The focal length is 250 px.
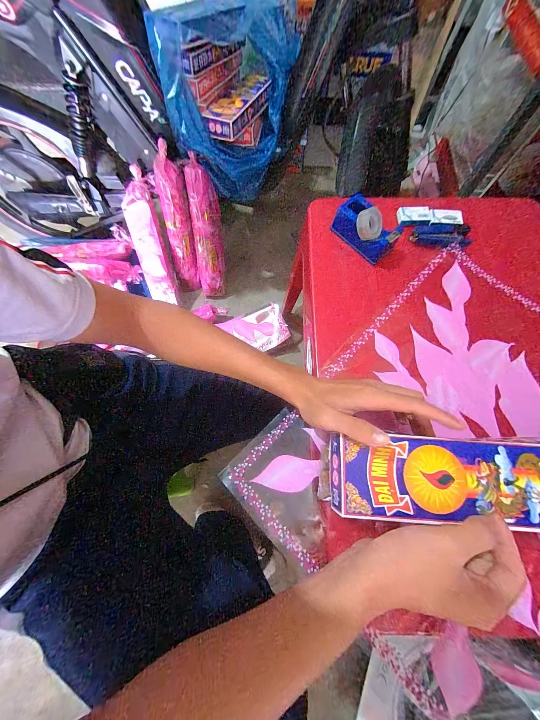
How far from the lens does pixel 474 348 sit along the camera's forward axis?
38.1 centimetres

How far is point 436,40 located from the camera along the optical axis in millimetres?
1059

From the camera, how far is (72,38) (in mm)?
519

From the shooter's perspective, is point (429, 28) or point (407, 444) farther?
point (429, 28)

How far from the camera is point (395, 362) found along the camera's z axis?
0.372 meters

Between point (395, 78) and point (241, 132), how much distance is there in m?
0.479

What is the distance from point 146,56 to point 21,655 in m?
1.535

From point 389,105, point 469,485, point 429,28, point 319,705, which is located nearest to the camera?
point 469,485

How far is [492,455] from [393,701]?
683 mm

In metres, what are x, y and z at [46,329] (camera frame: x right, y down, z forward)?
(-0.222, -0.030, 0.251)

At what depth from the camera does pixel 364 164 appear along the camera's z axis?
87.9 cm

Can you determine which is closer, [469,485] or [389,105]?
[469,485]

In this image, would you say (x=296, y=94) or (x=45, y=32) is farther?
(x=296, y=94)

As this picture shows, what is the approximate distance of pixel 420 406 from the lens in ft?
0.828

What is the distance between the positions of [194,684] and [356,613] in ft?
0.504

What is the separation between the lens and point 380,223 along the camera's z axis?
39.8 cm

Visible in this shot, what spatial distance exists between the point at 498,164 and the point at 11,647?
200.8 centimetres

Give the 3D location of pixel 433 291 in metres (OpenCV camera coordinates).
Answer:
(0.268, -0.112, 0.413)

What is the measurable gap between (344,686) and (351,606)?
0.732m

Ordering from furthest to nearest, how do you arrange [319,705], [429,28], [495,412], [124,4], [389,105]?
[429,28] → [389,105] → [319,705] → [124,4] → [495,412]

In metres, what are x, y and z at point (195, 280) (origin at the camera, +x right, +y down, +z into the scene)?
(-0.275, -0.290, 0.927)

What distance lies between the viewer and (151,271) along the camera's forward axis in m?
0.837

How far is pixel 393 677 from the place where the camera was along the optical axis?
558 mm
